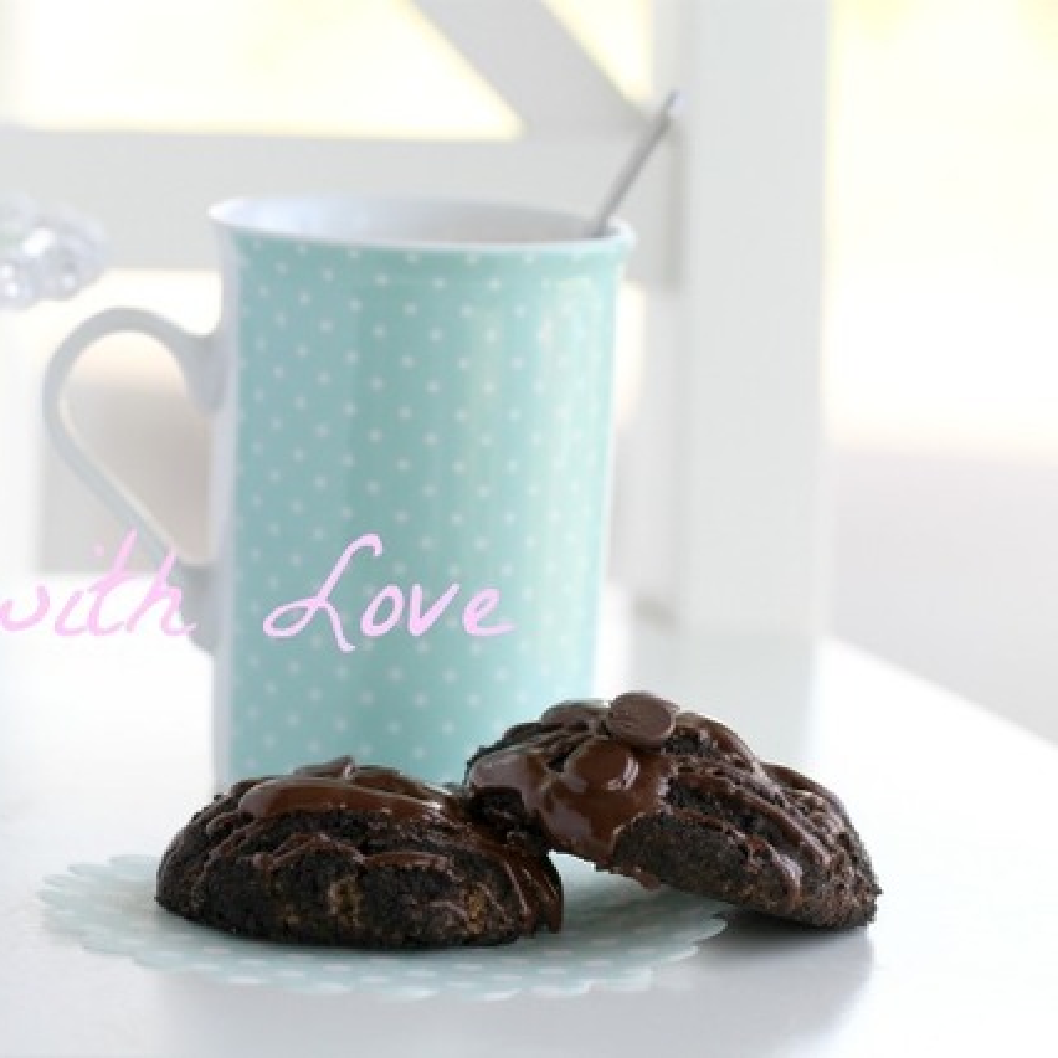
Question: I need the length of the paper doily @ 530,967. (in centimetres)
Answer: About 11.4 cm

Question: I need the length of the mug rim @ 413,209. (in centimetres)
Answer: About 8.6 cm

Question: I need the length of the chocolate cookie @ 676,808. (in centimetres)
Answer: About 6.9 cm

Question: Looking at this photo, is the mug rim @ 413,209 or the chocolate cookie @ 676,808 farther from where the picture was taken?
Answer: The mug rim

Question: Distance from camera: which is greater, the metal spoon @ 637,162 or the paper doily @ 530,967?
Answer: The metal spoon

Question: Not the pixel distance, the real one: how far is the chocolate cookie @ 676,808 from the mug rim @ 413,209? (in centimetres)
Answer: About 20.5 cm

